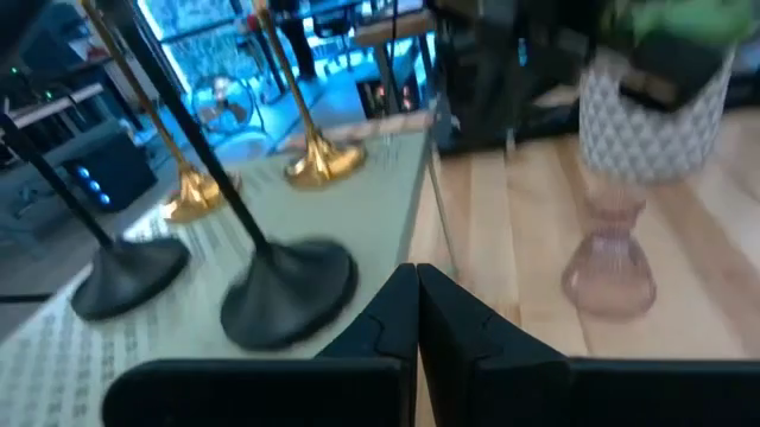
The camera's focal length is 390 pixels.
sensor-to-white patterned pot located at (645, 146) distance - 39.4 centimetres
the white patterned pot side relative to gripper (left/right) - Right
